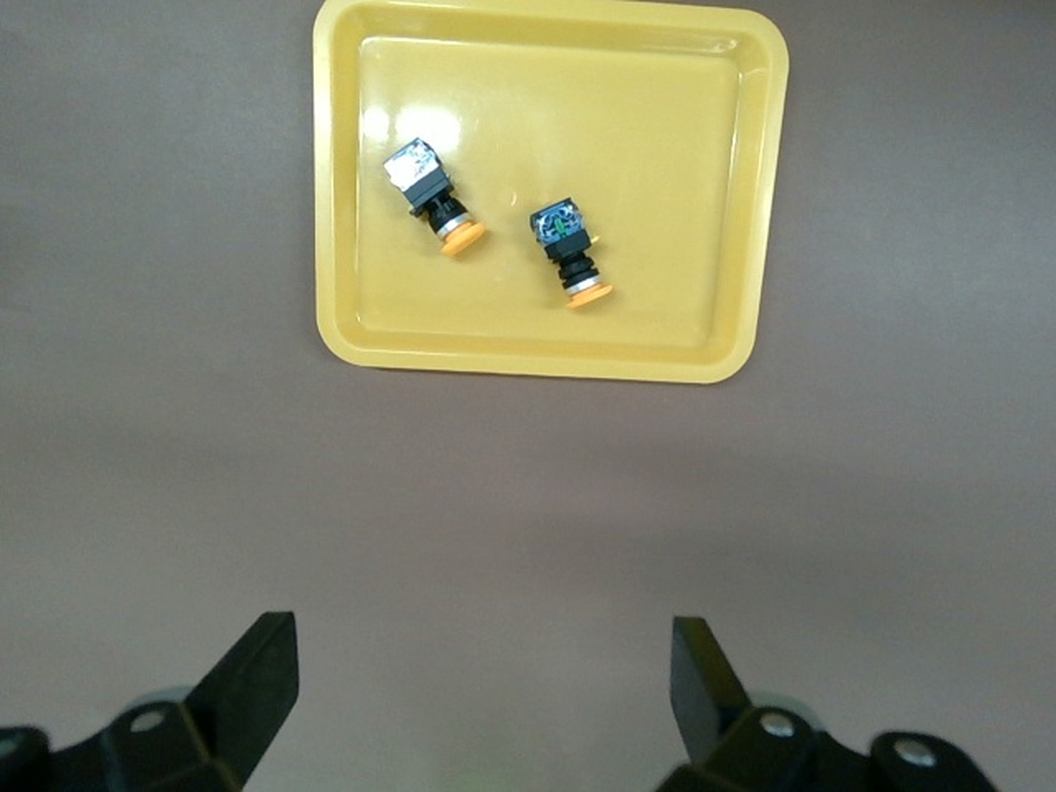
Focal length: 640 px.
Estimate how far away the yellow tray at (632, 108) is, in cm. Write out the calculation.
Physical size ≈ 33.7 cm
Edges: (316, 175), (771, 196)
Apparent size = √((771 - 316)² + (196 - 175)²) = 455 px
Depth = focal length × physical size / apparent size = 640 × 33.7 / 455 = 47.4 cm
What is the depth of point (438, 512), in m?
0.539
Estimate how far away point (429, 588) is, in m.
0.553
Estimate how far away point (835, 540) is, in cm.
55.2
